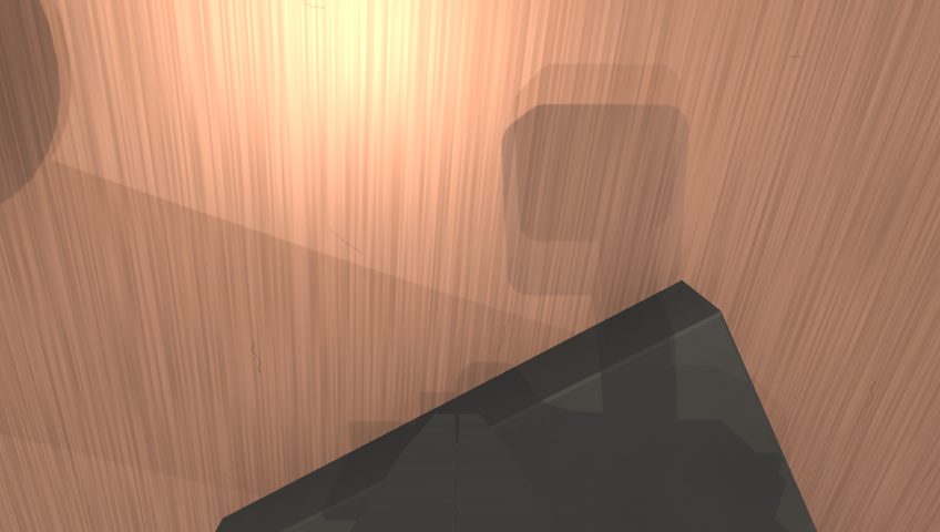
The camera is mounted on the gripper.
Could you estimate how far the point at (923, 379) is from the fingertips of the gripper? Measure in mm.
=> Approx. 159 millimetres.
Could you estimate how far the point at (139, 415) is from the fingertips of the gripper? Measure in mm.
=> Approx. 111 millimetres.
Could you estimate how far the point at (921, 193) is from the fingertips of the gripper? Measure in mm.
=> Approx. 144 millimetres.
